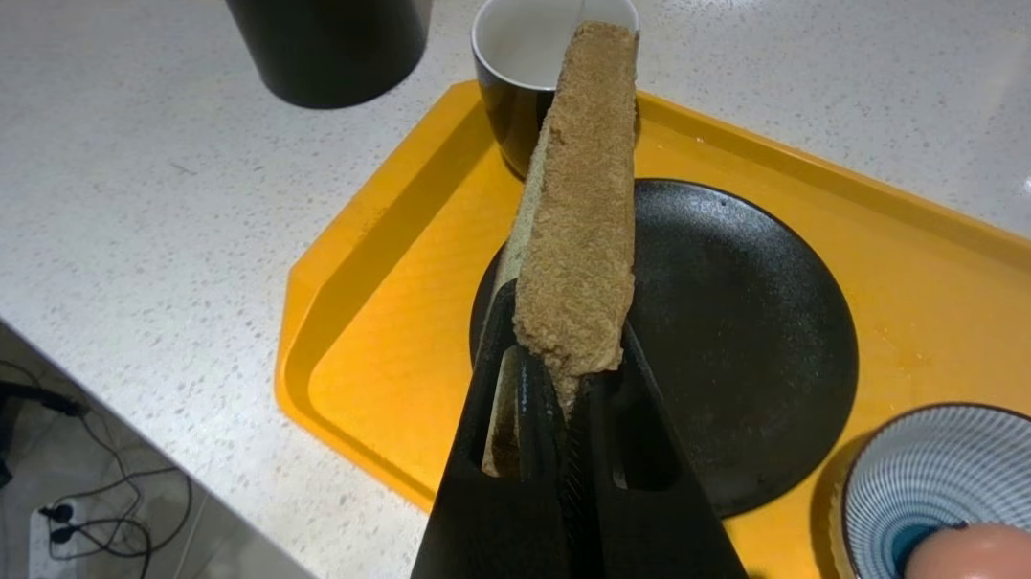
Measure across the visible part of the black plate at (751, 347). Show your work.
True size ≈ 17.6 cm
Edge pixels: (685, 182), (803, 477)
Apparent size = √((803 − 685)² + (477 − 182)²) = 318 px
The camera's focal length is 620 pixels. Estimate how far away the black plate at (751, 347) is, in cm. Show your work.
Distance = focal length × true size ÷ apparent size = 620 × 17.6 ÷ 318 = 34.3 cm
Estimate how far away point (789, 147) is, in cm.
38.1
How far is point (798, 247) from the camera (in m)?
0.343
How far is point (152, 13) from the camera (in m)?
0.524
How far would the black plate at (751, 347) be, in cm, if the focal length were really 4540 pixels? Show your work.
Distance = focal length × true size ÷ apparent size = 4540 × 17.6 ÷ 318 = 251.3 cm
